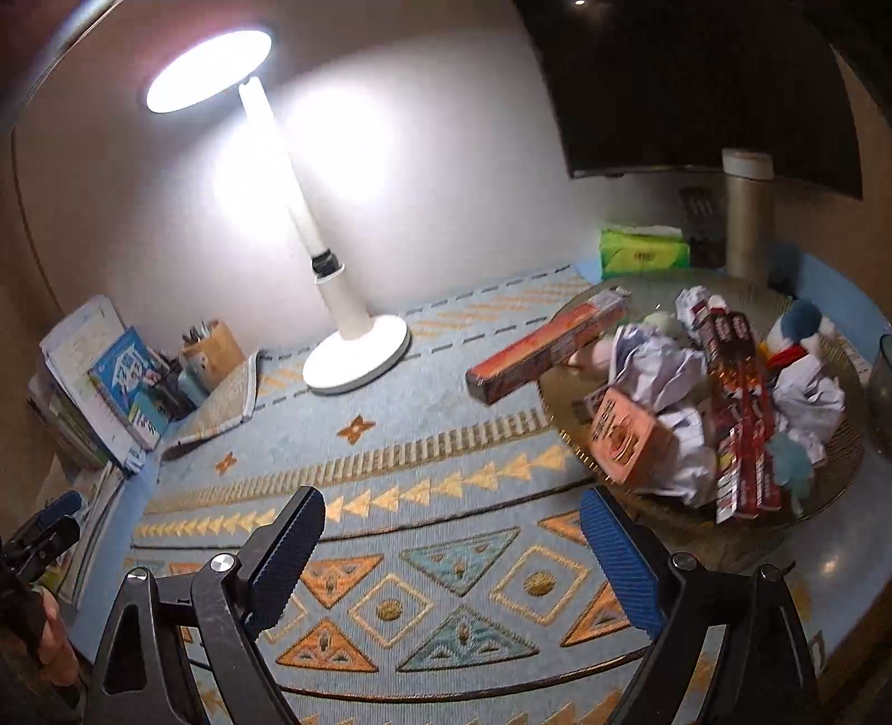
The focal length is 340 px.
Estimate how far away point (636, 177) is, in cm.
42.0
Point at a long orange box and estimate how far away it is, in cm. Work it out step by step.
Pixel: (552, 346)
Endpoints: (538, 327), (562, 363)
Span in pixels = sqrt((562 - 538)^2 + (363 - 327)^2) = 43 px
Actual span: about 2.9 cm
Depth = focal length * actual span / span in pixels = 340 * 2.9 / 43 = 22.9 cm
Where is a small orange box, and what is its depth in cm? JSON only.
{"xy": [625, 435], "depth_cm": 18.5}
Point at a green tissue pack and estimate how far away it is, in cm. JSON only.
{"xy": [641, 254], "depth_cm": 38.8}
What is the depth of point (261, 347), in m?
0.540
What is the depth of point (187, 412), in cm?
53.0
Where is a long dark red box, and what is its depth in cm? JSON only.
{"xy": [736, 402], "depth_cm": 15.6}
